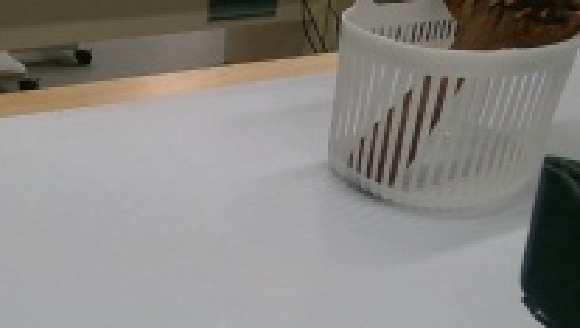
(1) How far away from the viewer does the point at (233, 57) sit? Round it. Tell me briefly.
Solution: 2.16 metres.
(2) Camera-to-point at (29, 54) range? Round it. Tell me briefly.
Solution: Around 2.13 metres.
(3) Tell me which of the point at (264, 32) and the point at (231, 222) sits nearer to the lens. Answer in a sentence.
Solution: The point at (231, 222) is closer.
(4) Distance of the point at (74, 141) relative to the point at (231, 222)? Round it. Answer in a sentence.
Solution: They're about 0.13 metres apart.
